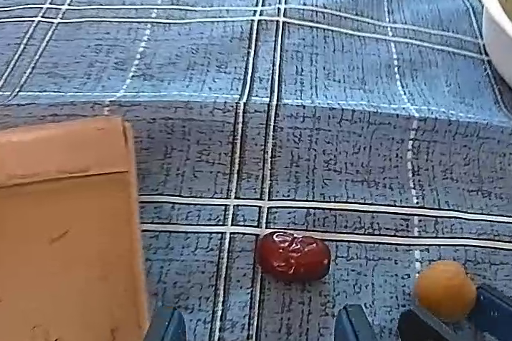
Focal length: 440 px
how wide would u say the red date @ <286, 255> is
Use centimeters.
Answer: 2.0
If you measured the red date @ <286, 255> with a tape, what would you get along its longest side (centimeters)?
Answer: 3.1
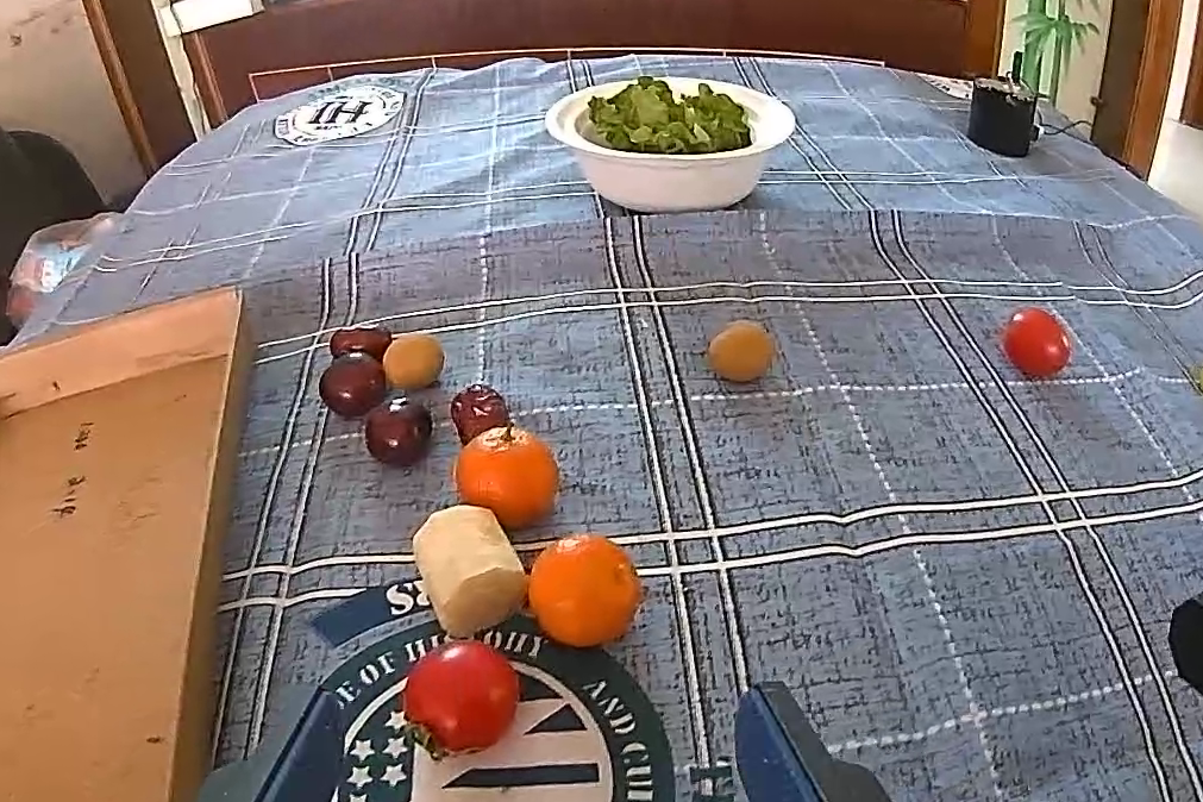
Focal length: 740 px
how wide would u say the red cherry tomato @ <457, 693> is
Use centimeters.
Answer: 3.3
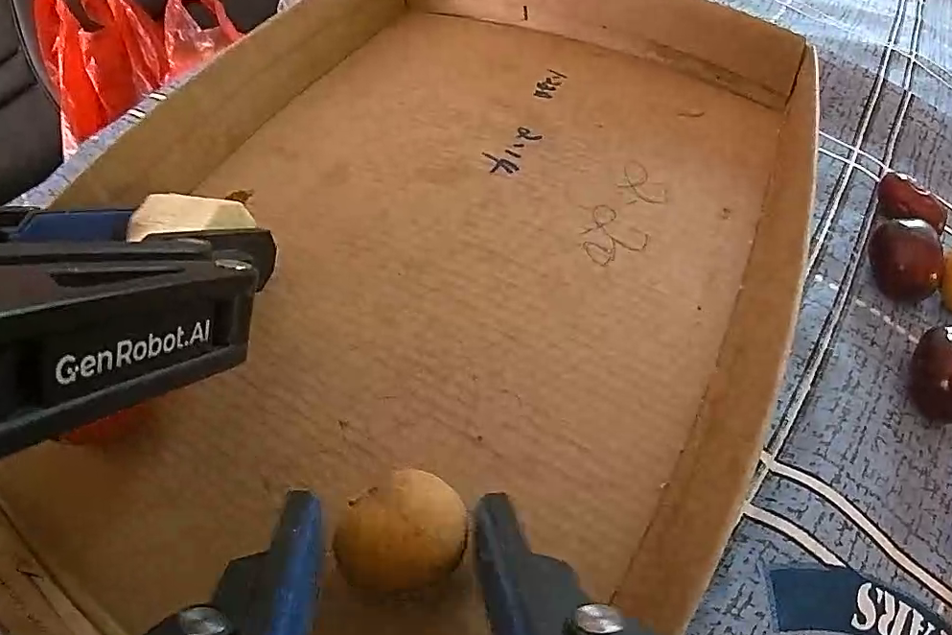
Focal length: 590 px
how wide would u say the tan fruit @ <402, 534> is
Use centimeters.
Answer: 2.8
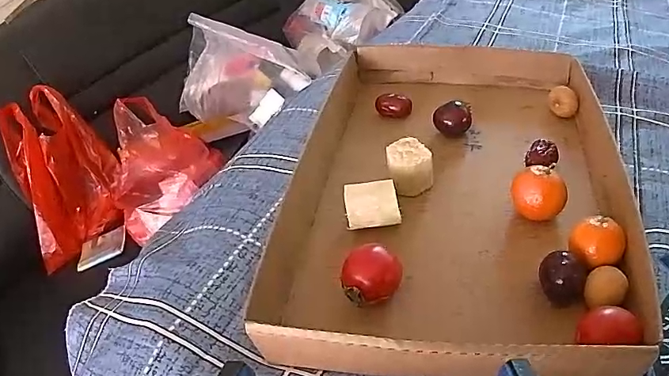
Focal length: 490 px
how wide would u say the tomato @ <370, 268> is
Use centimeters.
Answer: 3.3
